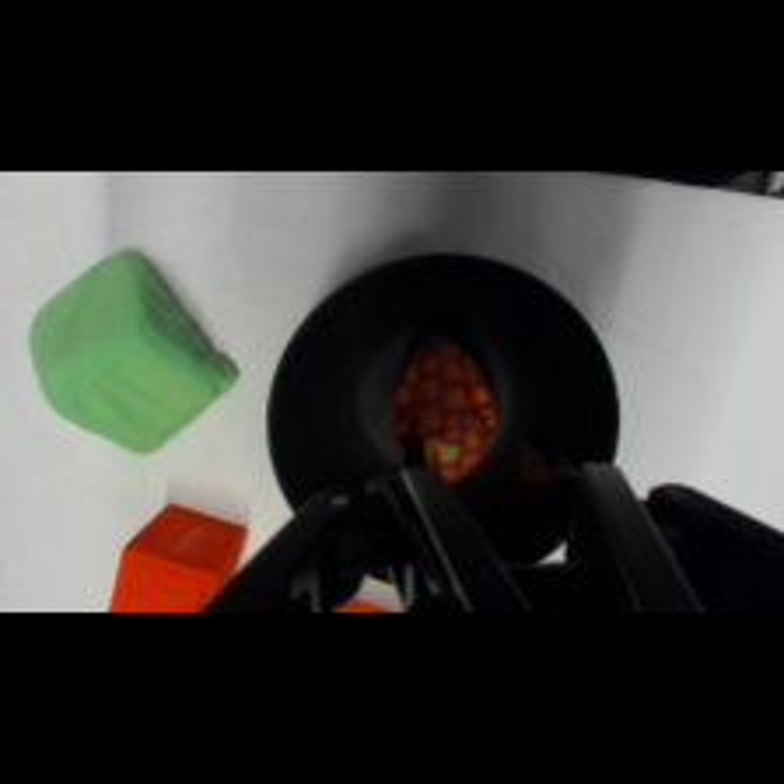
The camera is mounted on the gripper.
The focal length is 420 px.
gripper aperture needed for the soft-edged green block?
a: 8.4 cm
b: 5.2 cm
a
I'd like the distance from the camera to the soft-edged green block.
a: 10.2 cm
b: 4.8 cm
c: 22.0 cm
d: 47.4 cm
c
